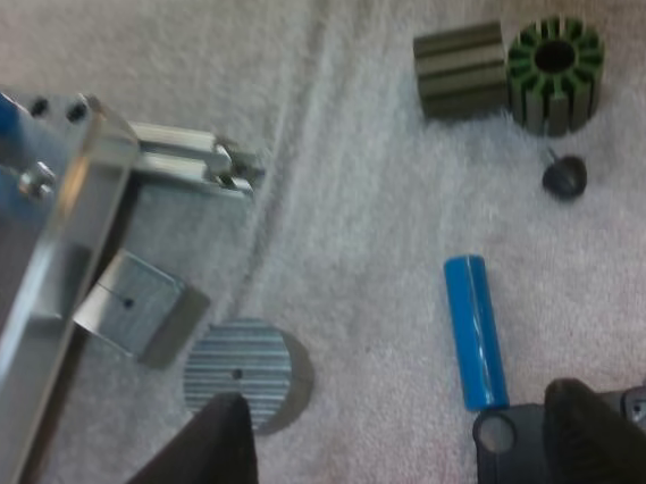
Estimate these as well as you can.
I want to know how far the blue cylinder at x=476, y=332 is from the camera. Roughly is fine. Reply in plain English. The camera is separated from the blue cylinder at x=476, y=332 by 0.29 m.
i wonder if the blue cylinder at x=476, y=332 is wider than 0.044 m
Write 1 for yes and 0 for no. 0
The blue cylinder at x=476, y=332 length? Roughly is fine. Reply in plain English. The object referred to as the blue cylinder at x=476, y=332 is roughly 0.06 m long.
